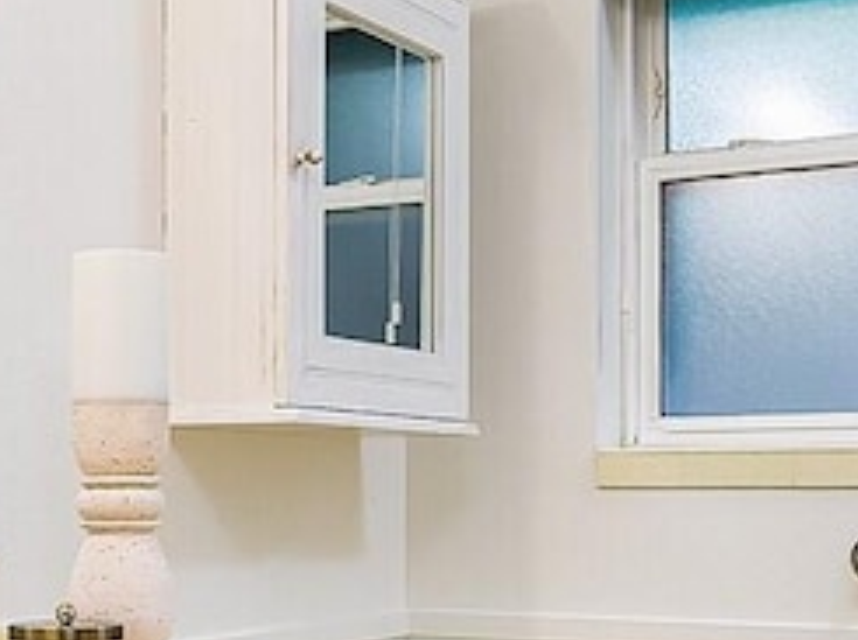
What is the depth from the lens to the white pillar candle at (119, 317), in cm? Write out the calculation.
Edge pixels: (119, 249), (119, 403)
Physical size parallel to the image plane ≈ 16.5 cm
Apparent size = 403 − 249 = 154 px
Focal length ≈ 1900 px
Distance = focal length × physical size / apparent size = 1900 × 16.5 / 154 = 203.6 cm
